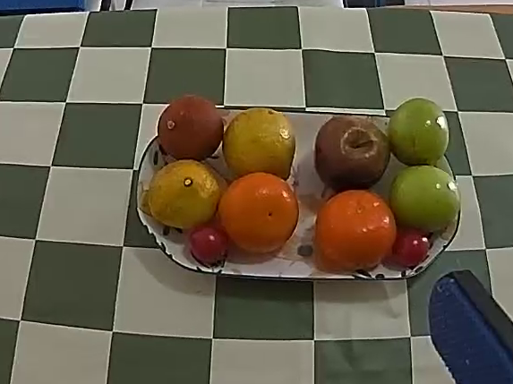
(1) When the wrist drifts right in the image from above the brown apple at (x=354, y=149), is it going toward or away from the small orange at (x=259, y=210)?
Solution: away from
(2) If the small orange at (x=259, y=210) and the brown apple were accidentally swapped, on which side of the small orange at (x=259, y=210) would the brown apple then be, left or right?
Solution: left
